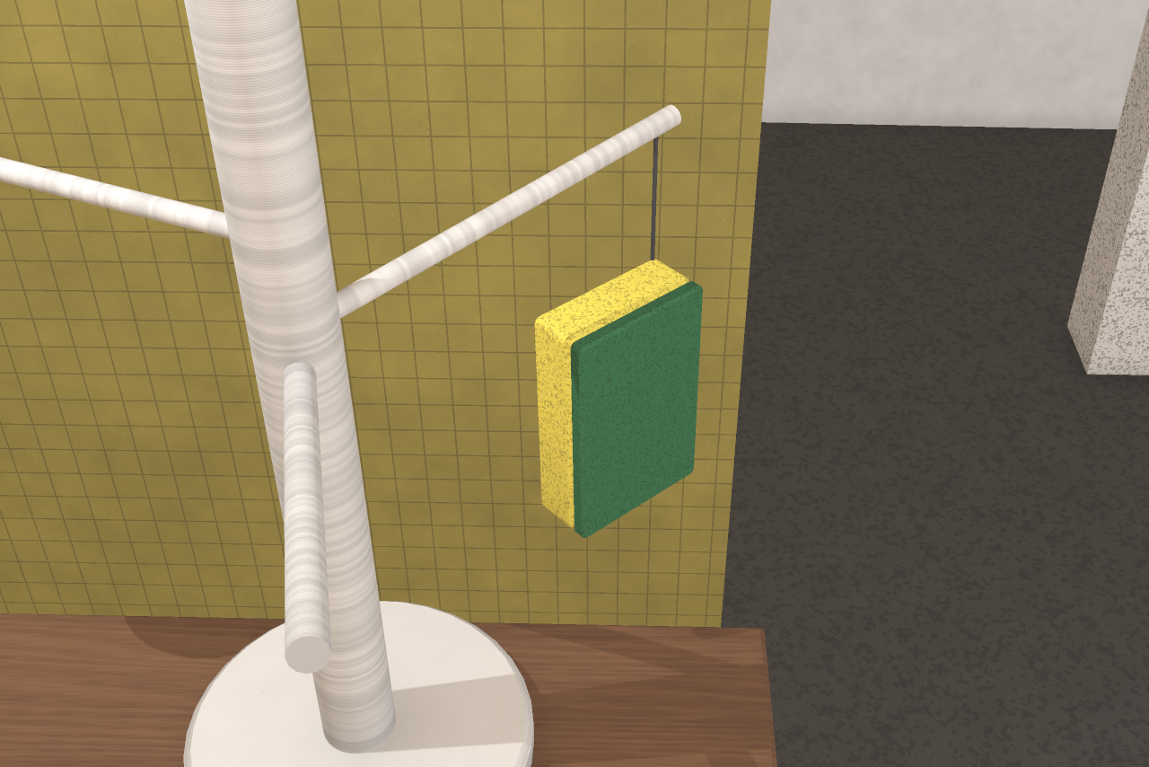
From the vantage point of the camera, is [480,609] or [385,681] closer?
[385,681]

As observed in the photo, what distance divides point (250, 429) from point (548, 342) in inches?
16.63

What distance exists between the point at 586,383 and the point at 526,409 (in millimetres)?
365

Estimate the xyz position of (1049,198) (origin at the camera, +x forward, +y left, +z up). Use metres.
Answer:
(2.441, -0.826, 0.320)

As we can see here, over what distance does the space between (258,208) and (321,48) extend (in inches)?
13.96

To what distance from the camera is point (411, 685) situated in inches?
20.76

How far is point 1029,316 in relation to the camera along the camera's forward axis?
2168mm

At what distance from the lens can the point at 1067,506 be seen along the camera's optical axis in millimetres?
1834

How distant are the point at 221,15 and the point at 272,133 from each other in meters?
0.03

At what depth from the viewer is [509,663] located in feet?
1.76

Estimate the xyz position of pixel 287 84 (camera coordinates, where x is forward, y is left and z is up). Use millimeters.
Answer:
(347, 71, 74)

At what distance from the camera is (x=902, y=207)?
7.955 feet

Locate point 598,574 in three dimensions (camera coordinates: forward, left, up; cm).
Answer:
(91.7, -1.6, -12.4)

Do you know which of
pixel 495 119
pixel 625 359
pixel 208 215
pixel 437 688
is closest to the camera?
pixel 208 215

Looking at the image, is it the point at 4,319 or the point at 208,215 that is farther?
the point at 4,319

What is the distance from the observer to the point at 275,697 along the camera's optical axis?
52.4 centimetres

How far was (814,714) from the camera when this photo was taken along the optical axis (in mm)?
1574

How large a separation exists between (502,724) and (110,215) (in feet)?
1.30

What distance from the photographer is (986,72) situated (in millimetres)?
2580

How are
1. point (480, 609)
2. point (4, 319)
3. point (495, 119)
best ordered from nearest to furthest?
point (495, 119) < point (4, 319) < point (480, 609)

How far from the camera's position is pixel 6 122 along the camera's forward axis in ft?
2.38

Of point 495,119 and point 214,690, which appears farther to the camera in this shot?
point 495,119

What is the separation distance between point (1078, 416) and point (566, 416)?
165.6cm
